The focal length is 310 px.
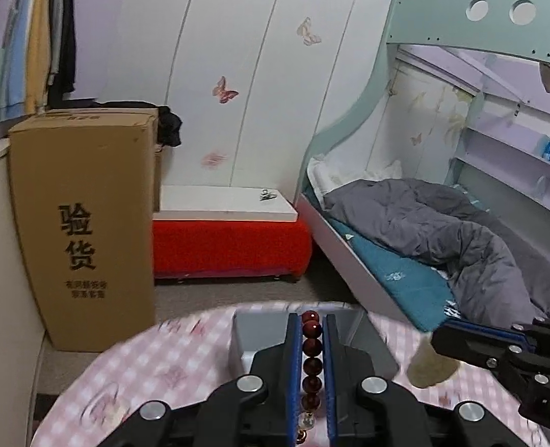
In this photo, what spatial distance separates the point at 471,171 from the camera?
1.92 m

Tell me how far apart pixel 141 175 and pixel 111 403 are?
0.67m

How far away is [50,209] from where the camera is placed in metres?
0.74

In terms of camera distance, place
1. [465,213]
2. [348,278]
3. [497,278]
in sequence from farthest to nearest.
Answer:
[465,213] → [348,278] → [497,278]

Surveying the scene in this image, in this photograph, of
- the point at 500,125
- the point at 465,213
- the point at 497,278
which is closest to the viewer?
the point at 497,278

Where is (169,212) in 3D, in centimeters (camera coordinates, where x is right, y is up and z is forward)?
(-45.0, 5.0, 130.0)

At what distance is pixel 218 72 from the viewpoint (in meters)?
1.36

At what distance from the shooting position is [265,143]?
5.275 ft

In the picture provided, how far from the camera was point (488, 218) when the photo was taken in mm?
1332

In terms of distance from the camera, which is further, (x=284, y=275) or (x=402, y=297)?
(x=284, y=275)

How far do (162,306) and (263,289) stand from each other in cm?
51.6

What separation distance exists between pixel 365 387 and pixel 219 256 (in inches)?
54.16

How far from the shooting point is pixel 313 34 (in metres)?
1.38

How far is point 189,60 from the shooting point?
50.90 inches

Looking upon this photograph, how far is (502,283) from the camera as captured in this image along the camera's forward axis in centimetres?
78.2

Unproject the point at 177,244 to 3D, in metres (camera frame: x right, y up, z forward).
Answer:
(-0.422, -0.085, 1.320)

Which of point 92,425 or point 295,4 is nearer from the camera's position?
point 92,425

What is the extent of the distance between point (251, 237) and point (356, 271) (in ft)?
1.62

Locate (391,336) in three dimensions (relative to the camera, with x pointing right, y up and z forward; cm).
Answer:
(15.3, -14.9, 38.0)

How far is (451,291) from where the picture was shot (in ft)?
3.44

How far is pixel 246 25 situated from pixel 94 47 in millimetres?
709

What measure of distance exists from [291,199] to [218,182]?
0.43m

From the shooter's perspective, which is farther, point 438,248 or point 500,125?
point 500,125
